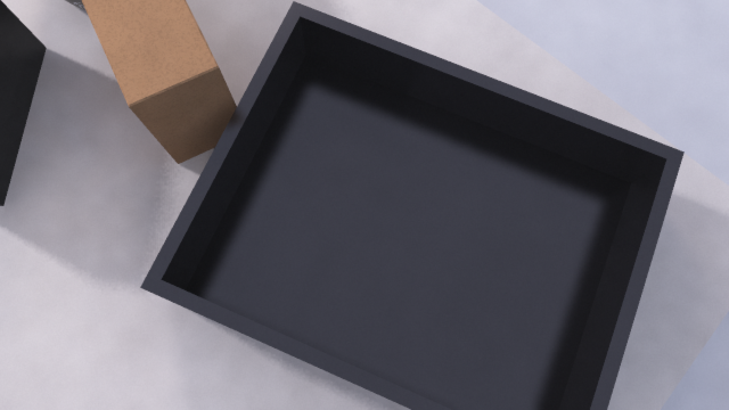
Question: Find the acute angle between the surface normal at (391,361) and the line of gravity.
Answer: 0°

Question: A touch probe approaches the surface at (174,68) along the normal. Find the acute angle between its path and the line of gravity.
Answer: 0°

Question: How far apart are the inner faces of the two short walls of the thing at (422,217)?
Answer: 209 mm

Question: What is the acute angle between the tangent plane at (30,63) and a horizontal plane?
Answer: 90°

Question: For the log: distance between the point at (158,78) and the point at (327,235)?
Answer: 122 mm

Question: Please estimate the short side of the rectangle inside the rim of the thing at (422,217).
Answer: 159 mm

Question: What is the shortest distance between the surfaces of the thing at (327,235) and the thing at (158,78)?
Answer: 5 mm

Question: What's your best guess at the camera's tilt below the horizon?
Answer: 74°

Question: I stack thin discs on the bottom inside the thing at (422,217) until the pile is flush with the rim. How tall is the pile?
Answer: 41 mm

